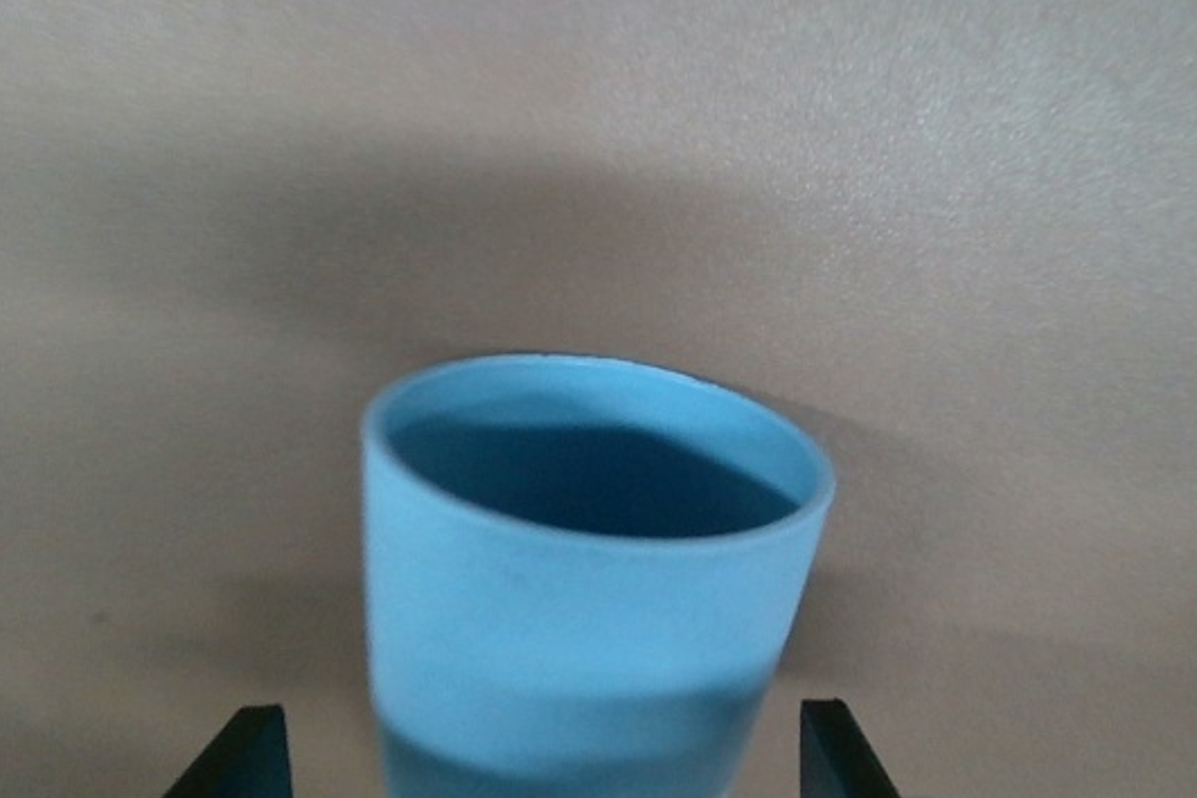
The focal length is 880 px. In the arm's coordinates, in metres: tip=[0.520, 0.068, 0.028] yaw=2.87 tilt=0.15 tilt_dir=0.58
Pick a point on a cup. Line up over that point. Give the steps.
Cup: at (607, 726)
Going straight down, the gripper lands at: (547, 731)
Offset right in the image ≈ 0.015 m
Offset up in the image ≈ 0.022 m
Image right, in the arm's axes = (cos(yaw), sin(yaw)) = (cos(2.87), sin(2.87)) = (-0.963, 0.268)
Image up, in the arm's axes = (-sin(yaw), cos(yaw)) = (-0.268, -0.963)
Move = offset right × image right + offset up × image up = 0.015 × (-0.963, 0.268) + 0.022 × (-0.268, -0.963) = (-0.020, -0.017) m
Goal = tip + move = (0.520, 0.068) + (-0.020, -0.017) = (0.500, 0.051) m
Distance to move = √((-0.020)² + (-0.017)²) = 0.026 m
Lined up to begin with (within 0.02 m)? 0.026 ≥ 0.02, so no
